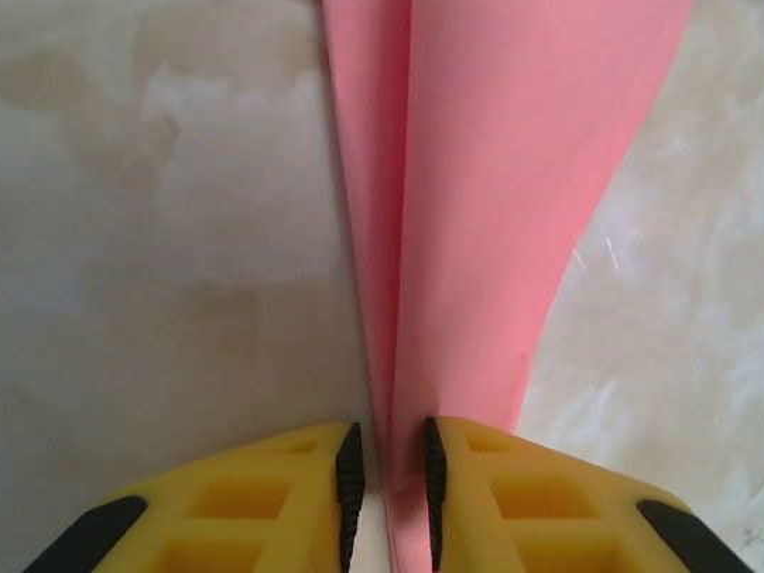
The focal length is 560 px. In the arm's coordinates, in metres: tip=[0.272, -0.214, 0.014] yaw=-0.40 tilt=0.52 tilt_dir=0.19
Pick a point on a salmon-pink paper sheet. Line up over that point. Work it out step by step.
Salmon-pink paper sheet: at (504, 28)
Going straight down, the gripper lands at: (392, 441)
Offset right in the picture ≈ 0.017 m
Offset up in the picture ≈ 0.067 m
Picture right, in the arm's axes = (cos(yaw), sin(yaw)) = (cos(-0.40), sin(-0.40)) = (0.921, -0.389)
Picture up, in the arm's axes = (-sin(yaw), cos(yaw)) = (0.389, 0.921)
Move = offset right × picture right + offset up × picture up = 0.017 × (0.921, -0.389) + 0.067 × (0.389, 0.921) = (0.042, 0.055) m
Target = tip + move = (0.272, -0.214) + (0.042, 0.055) = (0.314, -0.159) m
Distance to move = √(0.042² + 0.055²) = 0.069 m
Already lined up (within 0.02 m)? 0.069 ≥ 0.02, so no
